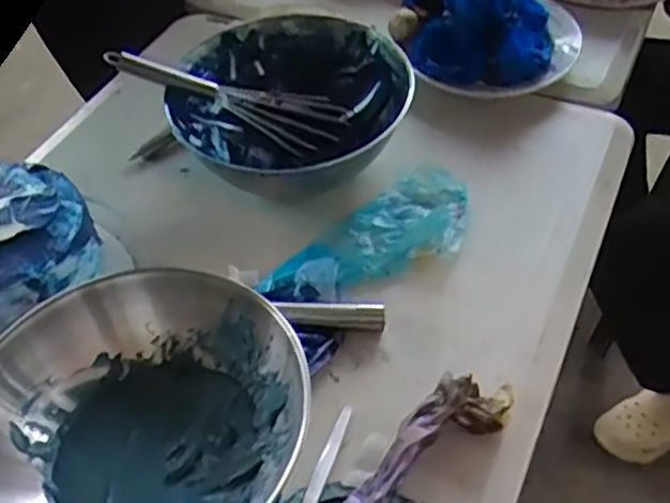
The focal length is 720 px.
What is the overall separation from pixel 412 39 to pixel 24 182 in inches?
17.55

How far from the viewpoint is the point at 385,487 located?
0.51 m

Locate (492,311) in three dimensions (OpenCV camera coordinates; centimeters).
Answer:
(14.2, 5.5, 64.6)

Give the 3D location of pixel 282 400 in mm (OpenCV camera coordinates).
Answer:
(-40, 112, 537)

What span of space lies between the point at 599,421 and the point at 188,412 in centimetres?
95.0

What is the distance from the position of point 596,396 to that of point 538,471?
178 millimetres

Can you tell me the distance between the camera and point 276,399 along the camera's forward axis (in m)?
0.54

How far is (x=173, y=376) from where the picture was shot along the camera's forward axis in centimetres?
59.3

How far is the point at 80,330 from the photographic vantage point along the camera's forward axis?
472 millimetres

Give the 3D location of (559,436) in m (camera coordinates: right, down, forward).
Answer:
(0.423, 0.349, 1.353)

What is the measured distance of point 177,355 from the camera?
1.969ft

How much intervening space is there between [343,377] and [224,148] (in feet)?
1.01

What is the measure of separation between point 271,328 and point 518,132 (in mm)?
367

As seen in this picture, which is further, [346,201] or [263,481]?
[346,201]

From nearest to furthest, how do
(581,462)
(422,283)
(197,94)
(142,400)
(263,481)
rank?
(263,481)
(142,400)
(422,283)
(197,94)
(581,462)

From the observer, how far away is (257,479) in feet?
1.71

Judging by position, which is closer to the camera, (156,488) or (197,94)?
(156,488)

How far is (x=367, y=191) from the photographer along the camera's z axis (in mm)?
730

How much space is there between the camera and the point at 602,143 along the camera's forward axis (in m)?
0.73

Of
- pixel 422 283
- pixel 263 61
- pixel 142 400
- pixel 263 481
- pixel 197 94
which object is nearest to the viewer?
pixel 263 481

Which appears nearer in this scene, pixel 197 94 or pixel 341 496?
pixel 341 496

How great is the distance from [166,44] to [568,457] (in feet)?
3.26

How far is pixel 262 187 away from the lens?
692 mm
